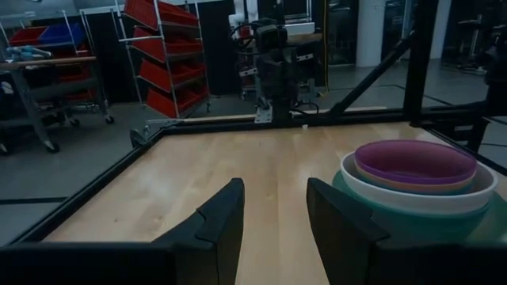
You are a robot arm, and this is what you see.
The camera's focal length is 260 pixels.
For the fingers to line up with the white bowl at pixel (425, 205), the hand should shift 141 mm to the right.
The purple bowl at pixel (405, 161) lies ahead of the gripper tips, along the gripper axis, by 207 mm.
The left/right displacement of the purple bowl at pixel (405, 161) relative to the tool tip is 184 mm to the right.
Projected onto the approach axis, the distance from the fingertips to the white bowl at pixel (425, 205) comes to 98 mm.
